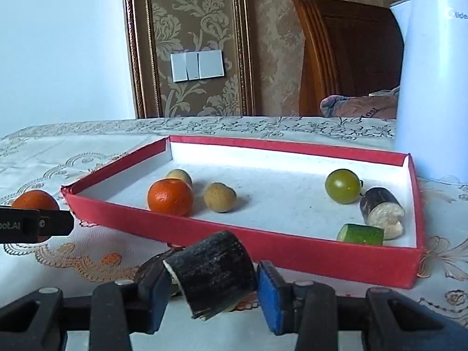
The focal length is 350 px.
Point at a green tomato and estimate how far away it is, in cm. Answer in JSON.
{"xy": [343, 185], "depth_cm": 31.1}
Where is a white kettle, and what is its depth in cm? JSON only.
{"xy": [452, 120], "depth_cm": 33.5}
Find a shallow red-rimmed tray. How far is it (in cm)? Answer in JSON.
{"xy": [284, 218], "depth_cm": 31.1}
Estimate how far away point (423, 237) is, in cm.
20.6
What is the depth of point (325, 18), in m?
1.202
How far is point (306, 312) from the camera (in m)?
0.078
